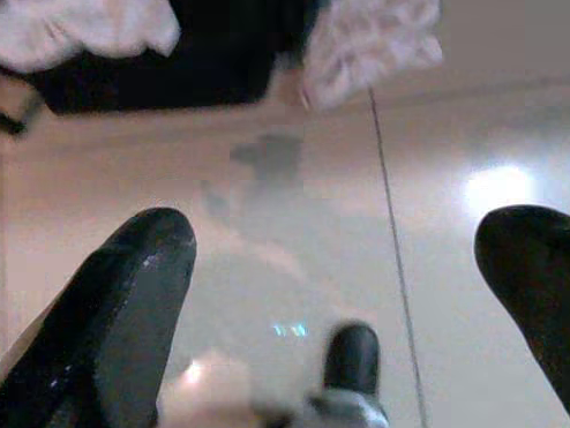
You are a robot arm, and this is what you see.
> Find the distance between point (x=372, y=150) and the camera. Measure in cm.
roughly 63.7cm
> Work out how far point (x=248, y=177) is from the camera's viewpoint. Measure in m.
roughly 0.661m
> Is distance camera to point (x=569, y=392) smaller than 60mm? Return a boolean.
false
